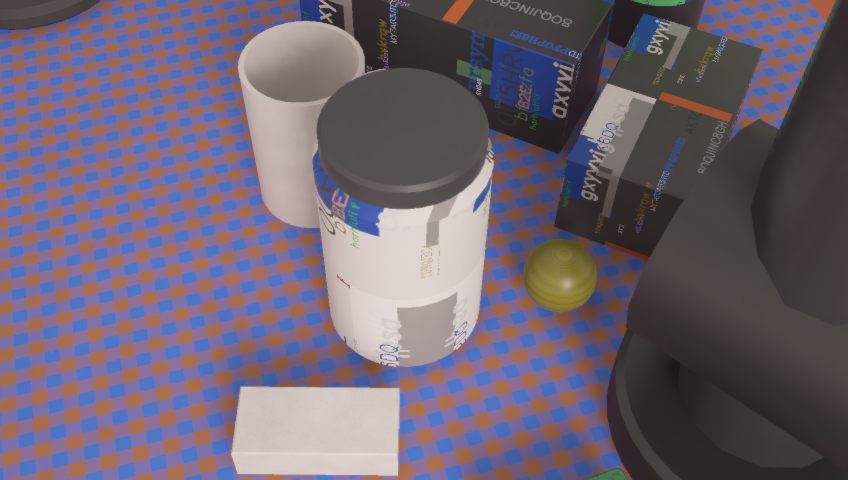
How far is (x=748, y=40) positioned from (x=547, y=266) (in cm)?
27.8

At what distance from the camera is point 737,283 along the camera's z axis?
1.223 feet

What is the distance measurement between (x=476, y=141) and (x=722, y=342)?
131mm

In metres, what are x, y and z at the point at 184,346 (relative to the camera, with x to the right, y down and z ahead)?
(-0.129, 0.057, 0.522)

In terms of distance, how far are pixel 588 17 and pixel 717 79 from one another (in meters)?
0.083

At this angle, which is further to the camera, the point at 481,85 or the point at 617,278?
the point at 481,85

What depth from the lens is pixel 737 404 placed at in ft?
1.383

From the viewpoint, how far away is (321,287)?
21.52 inches

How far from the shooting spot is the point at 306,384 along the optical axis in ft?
1.669

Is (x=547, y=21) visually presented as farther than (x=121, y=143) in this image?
No

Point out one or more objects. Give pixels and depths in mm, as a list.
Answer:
- box [653,133]: 538 mm

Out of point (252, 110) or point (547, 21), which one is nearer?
point (252, 110)

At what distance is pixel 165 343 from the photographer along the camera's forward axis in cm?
52.3

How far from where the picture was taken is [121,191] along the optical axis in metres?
0.588

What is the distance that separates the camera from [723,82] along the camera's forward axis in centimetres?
56.4

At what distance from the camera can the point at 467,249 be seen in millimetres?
450

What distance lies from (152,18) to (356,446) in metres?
0.375

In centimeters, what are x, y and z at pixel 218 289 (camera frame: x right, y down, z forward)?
(-11.5, 2.8, 54.5)
